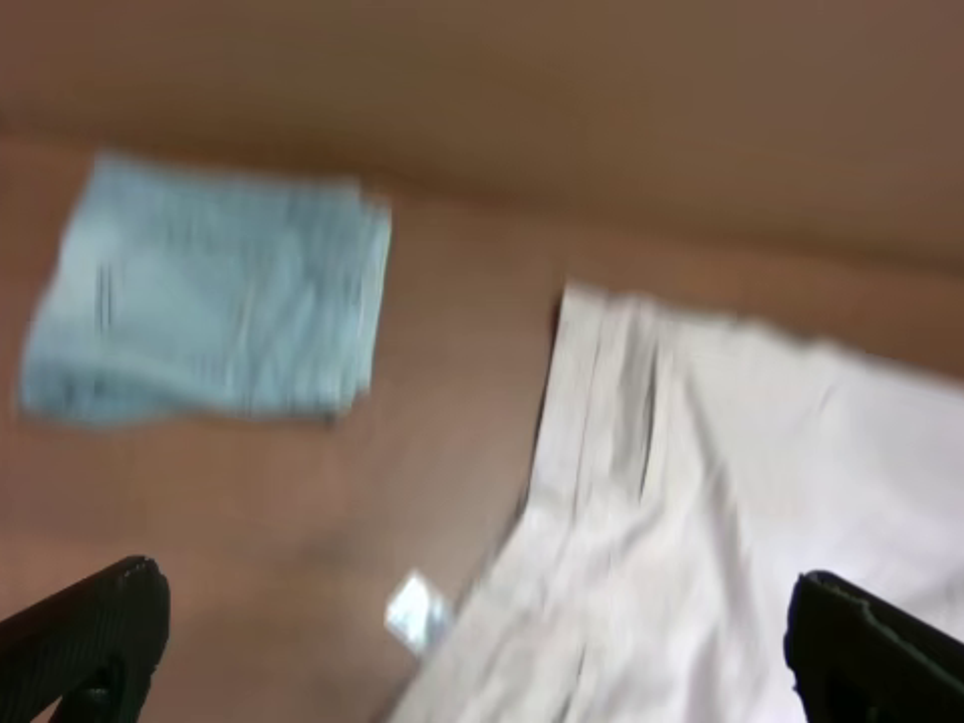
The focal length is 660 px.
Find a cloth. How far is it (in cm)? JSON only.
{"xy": [209, 308], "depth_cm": 55.1}
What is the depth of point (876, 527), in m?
0.595
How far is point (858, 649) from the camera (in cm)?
7.8
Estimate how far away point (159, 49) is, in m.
0.522
